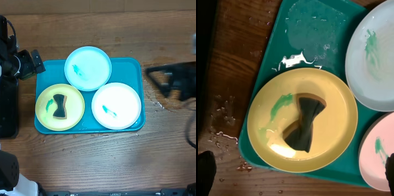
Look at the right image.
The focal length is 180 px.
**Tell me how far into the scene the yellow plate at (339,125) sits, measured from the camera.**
In camera coordinates, the yellow plate at (339,125) has a depth of 32.6cm.

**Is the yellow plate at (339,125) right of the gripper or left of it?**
The yellow plate at (339,125) is positioned to the gripper's right.

